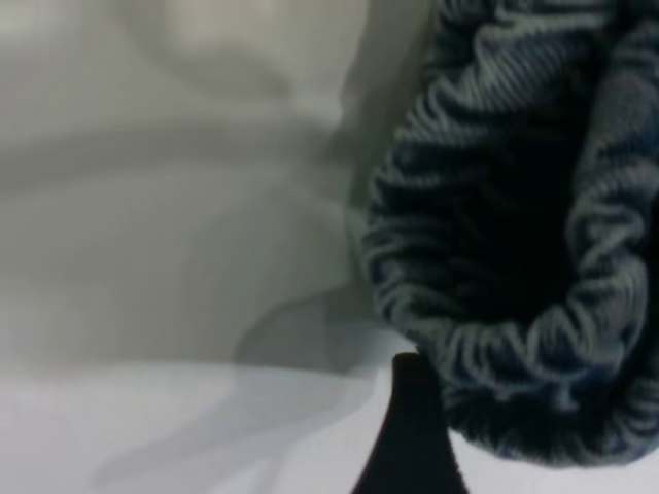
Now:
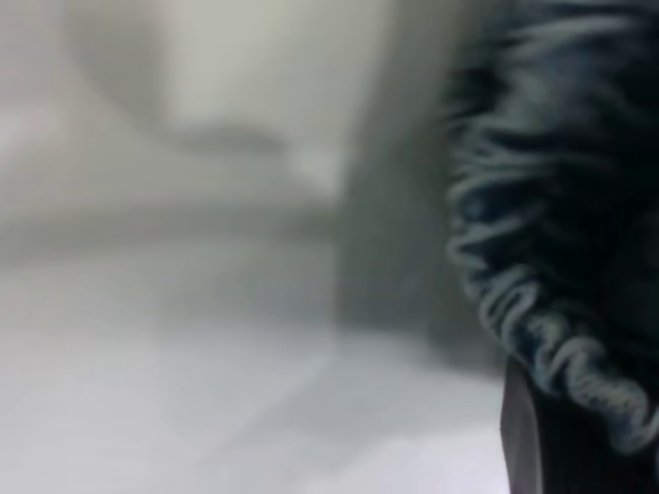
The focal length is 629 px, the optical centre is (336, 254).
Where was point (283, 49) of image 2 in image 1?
out of view
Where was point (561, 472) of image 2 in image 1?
on the gripper
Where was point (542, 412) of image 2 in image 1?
on the gripper
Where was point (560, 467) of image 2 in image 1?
on the gripper
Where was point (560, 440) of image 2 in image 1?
on the gripper
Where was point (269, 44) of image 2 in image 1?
out of view
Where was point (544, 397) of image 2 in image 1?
on the gripper
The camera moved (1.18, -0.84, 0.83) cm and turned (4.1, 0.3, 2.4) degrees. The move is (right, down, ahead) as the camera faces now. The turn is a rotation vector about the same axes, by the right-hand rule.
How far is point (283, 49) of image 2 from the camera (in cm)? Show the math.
In image 1: out of view, so can't triangulate
Estimated depth: about 10.3 cm
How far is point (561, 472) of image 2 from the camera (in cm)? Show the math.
In image 1: it moves with the camera, so can't triangulate
Estimated depth: about 8.6 cm
